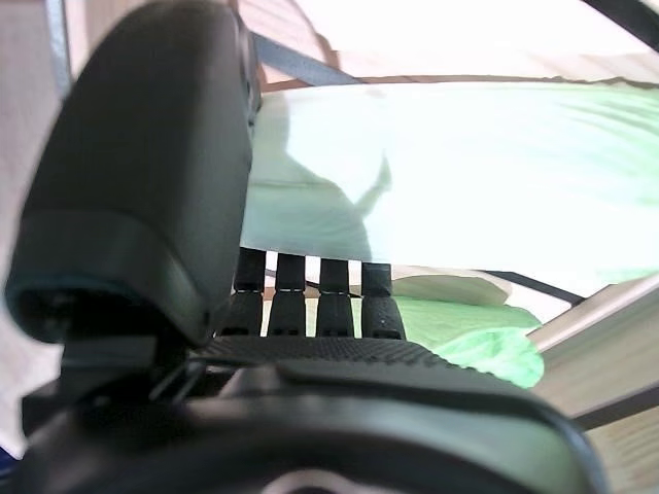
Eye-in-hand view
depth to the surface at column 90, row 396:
1.8 in.
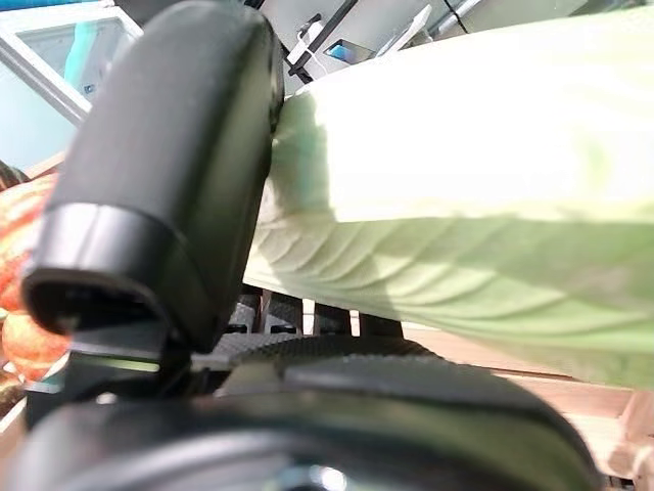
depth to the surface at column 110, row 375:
2.0 in.
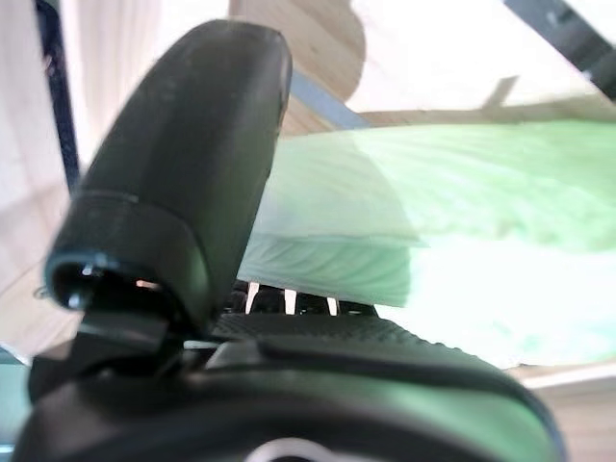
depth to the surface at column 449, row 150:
6.1 in.
